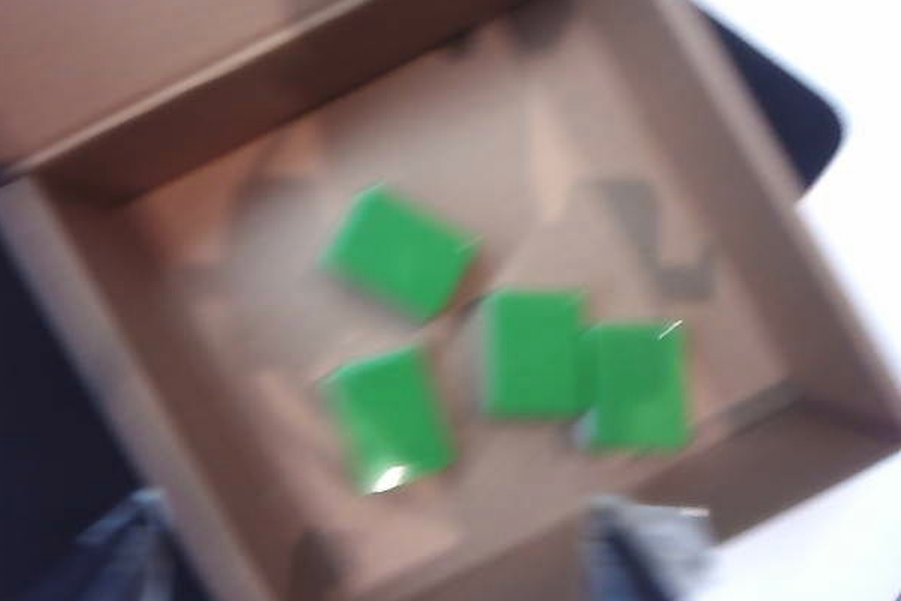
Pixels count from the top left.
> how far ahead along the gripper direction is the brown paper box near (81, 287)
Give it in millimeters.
101 mm
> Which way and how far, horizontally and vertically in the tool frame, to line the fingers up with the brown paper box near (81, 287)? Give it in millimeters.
left by 93 mm, then down by 23 mm
